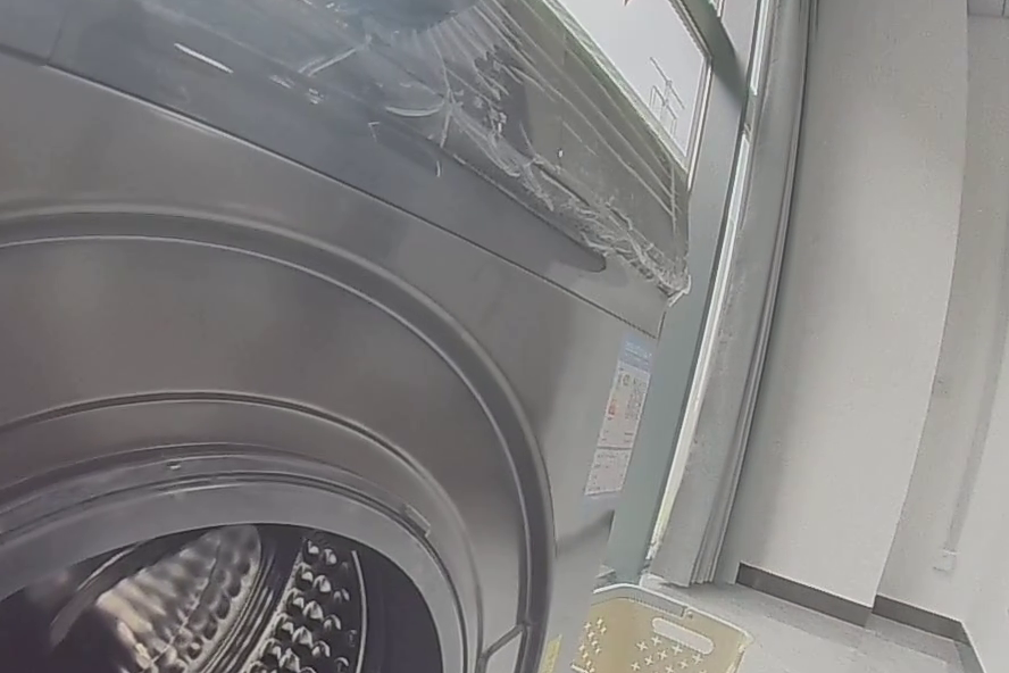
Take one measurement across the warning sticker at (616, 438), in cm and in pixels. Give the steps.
Actual size ≈ 10.8 cm
Edge pixels: (602, 495), (643, 336)
Size in the image = √((643 - 602)² + (495 - 336)²) = 164 px
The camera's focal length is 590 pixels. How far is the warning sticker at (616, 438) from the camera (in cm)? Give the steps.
Distance from the camera = focal length × actual size / size in the image = 590 × 10.8 / 164 = 38.9 cm
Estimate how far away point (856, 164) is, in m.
2.041
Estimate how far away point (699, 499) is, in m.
2.099
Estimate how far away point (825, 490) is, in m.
2.092
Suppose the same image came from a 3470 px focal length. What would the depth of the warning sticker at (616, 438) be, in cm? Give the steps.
Distance from the camera = focal length × actual size / size in the image = 3470 × 10.8 / 164 = 228.5 cm
